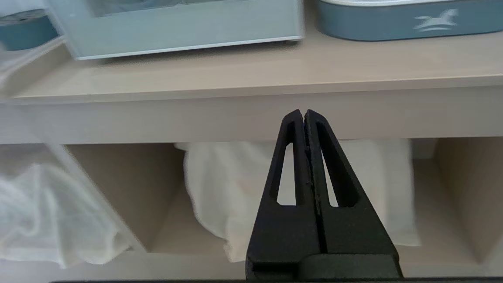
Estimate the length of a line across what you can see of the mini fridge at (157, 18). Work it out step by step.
Physical span ≈ 37.6 cm
Edge pixels: (52, 18), (302, 18)
Span in the image = 302 - 52 = 250 px
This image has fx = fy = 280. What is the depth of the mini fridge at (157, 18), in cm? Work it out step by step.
Distance from the camera = focal length × physical span / span in the image = 280 × 37.6 / 250 = 42.1 cm
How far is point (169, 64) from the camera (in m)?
0.450
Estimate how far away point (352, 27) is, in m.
0.441
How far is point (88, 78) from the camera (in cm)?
44.5
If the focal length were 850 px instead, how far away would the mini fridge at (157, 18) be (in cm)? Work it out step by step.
Distance from the camera = focal length × physical span / span in the image = 850 × 37.6 / 250 = 127.8 cm
